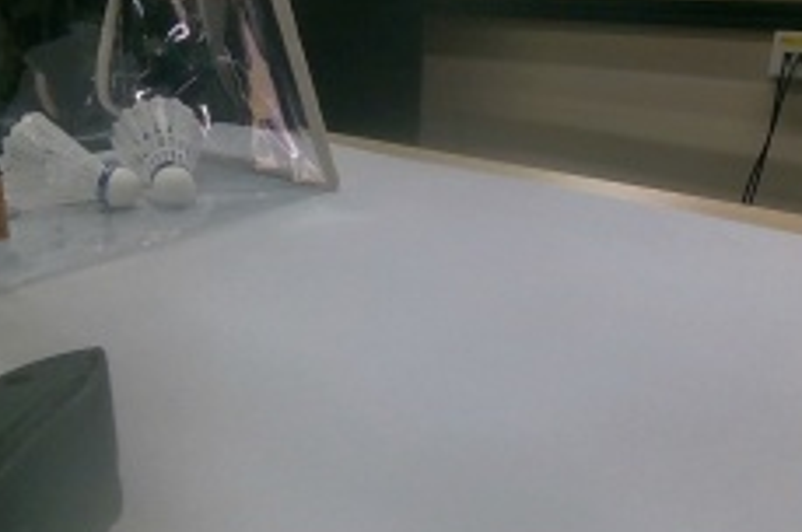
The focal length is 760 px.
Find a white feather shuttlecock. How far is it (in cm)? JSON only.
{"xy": [155, 127], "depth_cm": 43.8}
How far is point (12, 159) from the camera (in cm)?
38.0
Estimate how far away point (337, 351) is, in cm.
31.1
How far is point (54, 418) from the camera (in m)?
0.070
